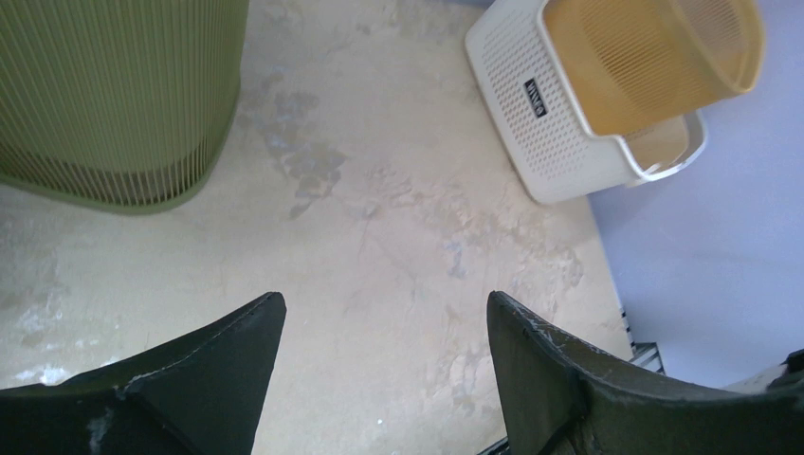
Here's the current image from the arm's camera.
(1) How far ahead of your fingertips is the large container seen at 121,66, counting only the way the gripper faces? I need it in inches.
Solution: 5.1
(2) Please say if the large container seen at 121,66 is on the left or right of the tool.
Solution: left
